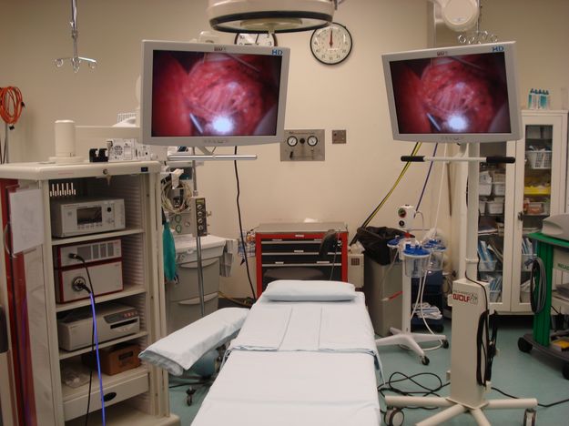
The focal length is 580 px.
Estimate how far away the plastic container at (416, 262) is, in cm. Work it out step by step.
Edge pixels: (416, 243), (416, 277)
True span ≈ 22.0 cm
Span in the image = 277 - 243 = 34 px
Depth = focal length · true span / span in the image = 580 · 22.0 / 34 = 375.3 cm
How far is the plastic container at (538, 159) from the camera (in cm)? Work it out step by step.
Edge pixels: (526, 159), (551, 159)
True span ≈ 18.0 cm
Span in the image = 551 - 526 = 25 px
Depth = focal length · true span / span in the image = 580 · 18.0 / 25 = 417.6 cm
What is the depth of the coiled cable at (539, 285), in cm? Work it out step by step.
Edge pixels: (538, 256), (537, 313)
True span ≈ 36.3 cm
Span in the image = √((538 - 537)² + (313 - 256)²) = 57 px
Depth = focal length · true span / span in the image = 580 · 36.3 / 57 = 369.4 cm
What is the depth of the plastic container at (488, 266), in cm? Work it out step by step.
Edge pixels: (478, 265), (495, 265)
True span ≈ 12.9 cm
Span in the image = 495 - 478 = 17 px
Depth = focal length · true span / span in the image = 580 · 12.9 / 17 = 440.1 cm
